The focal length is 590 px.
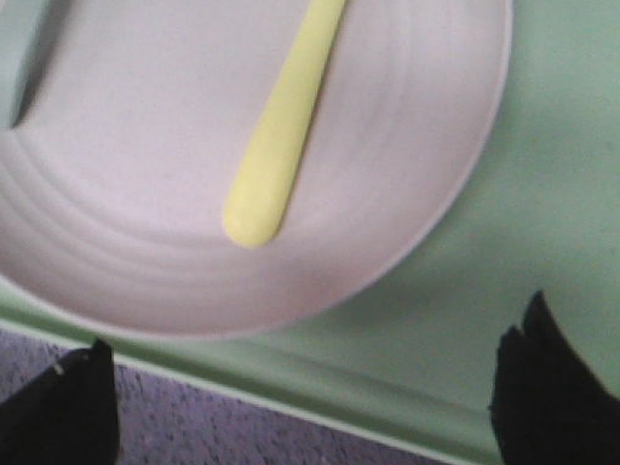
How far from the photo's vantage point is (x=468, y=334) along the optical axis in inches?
9.31

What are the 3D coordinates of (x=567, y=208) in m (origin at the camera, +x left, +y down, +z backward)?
(-0.100, -0.009, -0.237)

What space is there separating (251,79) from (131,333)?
10.8 cm

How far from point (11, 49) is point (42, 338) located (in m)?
0.109

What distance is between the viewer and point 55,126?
0.231m

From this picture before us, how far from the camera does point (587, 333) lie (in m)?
0.237

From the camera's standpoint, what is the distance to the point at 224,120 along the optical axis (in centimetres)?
23.5

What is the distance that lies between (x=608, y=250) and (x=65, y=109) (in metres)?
0.218

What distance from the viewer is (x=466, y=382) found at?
0.775 ft

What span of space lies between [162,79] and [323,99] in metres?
0.064

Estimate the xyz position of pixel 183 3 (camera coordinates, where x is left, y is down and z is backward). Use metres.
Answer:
(0.050, -0.091, -0.235)

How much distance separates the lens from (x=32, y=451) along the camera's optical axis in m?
0.084

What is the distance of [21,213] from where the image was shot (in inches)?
8.68

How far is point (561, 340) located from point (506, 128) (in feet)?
0.468

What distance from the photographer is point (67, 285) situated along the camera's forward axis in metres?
0.210

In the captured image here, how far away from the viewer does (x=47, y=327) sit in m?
0.227

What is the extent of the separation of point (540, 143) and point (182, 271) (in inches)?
5.83

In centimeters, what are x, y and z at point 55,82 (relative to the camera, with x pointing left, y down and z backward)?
(10.0, -5.9, -23.2)
